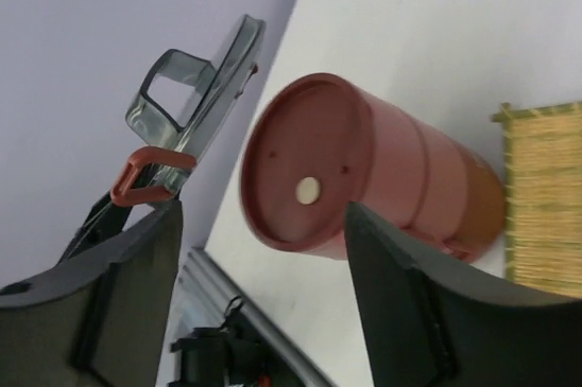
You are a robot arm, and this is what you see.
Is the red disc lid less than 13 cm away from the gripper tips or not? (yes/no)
no

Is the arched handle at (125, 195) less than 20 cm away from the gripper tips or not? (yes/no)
yes

